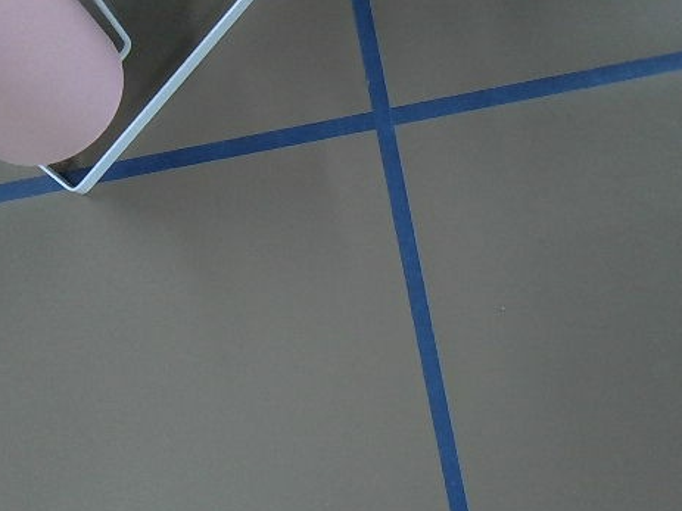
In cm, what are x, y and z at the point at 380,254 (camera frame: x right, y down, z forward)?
(2.2, -0.1, 37.9)

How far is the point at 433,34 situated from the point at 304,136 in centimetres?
9.1

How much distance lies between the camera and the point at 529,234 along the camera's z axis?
0.380m

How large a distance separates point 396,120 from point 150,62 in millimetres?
139

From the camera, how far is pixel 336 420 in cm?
37.7

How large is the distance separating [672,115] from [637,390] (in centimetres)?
15.4

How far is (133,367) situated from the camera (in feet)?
1.238

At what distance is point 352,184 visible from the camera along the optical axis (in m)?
0.380

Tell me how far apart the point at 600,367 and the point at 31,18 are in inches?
12.70

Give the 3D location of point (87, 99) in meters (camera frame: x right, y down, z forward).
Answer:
(-0.110, -0.068, 0.300)

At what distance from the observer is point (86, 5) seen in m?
0.382

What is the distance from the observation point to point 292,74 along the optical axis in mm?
382

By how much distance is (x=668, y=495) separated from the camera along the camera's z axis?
0.376 metres

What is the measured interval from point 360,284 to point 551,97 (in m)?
0.148

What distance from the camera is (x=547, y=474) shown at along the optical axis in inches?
14.82

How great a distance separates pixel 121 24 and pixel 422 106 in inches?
6.74

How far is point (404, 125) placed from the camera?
0.382m

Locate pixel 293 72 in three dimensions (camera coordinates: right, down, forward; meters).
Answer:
(-0.026, -0.100, 0.382)
